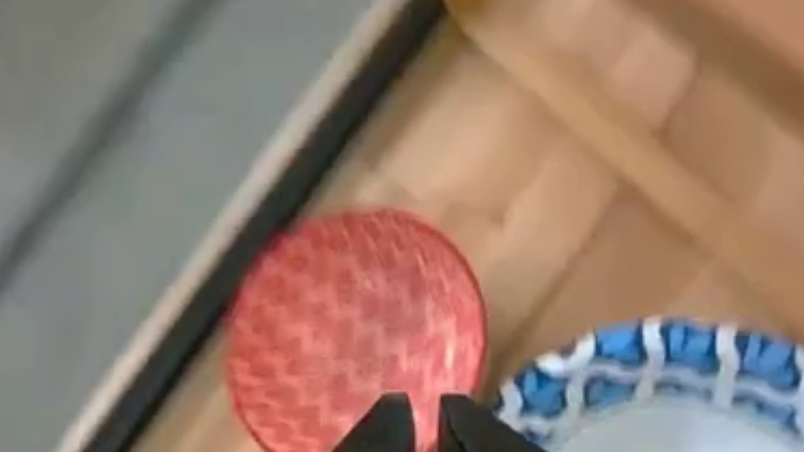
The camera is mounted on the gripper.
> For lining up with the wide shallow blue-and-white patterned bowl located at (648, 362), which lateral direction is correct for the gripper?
right
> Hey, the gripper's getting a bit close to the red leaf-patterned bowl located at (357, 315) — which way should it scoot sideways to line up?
left
